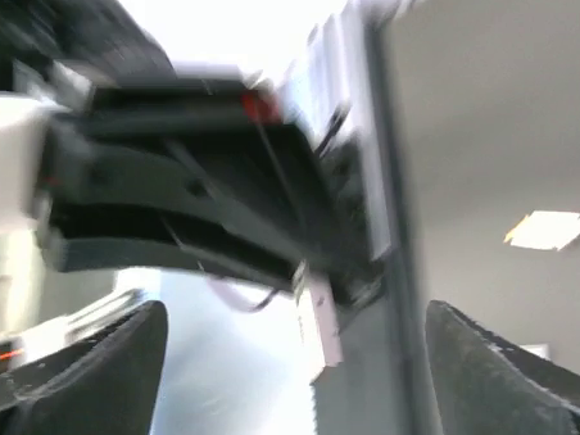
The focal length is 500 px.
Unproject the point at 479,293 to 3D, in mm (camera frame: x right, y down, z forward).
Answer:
(166, 67, 433)

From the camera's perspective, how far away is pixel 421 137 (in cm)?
53.2

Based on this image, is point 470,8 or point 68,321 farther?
point 68,321

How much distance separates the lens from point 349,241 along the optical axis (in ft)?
0.702

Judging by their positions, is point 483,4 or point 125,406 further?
point 483,4

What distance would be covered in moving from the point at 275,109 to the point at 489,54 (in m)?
0.362

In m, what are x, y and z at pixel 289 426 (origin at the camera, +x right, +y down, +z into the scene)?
(-0.001, 0.230, 0.541)

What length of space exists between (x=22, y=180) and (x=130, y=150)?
0.043 m

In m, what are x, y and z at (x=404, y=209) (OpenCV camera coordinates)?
(0.120, -0.008, 0.520)

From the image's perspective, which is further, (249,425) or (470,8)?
(249,425)

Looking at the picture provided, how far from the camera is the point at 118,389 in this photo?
0.108m

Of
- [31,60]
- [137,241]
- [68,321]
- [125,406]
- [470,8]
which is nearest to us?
[125,406]

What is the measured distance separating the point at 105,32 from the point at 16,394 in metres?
0.177

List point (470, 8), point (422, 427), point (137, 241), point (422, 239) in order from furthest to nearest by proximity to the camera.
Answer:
point (470, 8)
point (422, 239)
point (422, 427)
point (137, 241)

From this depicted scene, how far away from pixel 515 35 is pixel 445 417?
1.510 ft

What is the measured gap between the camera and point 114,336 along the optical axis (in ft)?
0.362

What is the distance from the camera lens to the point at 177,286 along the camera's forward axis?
791 millimetres

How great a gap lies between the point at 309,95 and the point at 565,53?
32.8 centimetres

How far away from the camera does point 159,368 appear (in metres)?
0.140

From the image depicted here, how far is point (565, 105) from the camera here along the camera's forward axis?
0.425 metres

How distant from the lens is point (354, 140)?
0.597 meters

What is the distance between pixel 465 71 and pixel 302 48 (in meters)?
0.285

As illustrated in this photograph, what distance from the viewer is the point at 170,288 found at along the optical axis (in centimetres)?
80.5
